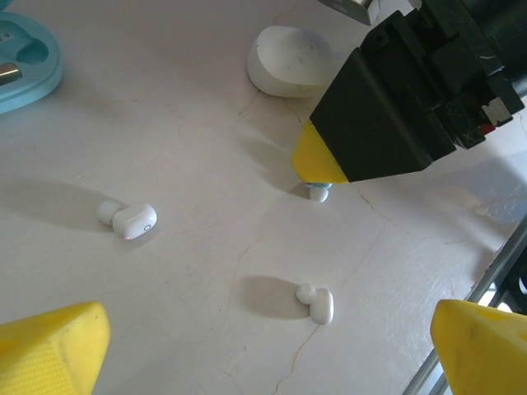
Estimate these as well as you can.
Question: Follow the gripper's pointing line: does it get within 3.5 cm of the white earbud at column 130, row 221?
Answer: No.

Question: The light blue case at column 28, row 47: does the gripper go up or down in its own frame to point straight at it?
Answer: It's up.

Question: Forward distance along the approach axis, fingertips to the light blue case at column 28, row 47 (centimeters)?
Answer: Still 9.8 cm.

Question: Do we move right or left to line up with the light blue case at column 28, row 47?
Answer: It's left for the light blue case at column 28, row 47.

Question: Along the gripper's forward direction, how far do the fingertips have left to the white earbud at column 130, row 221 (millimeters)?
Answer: Approx. 67 mm.

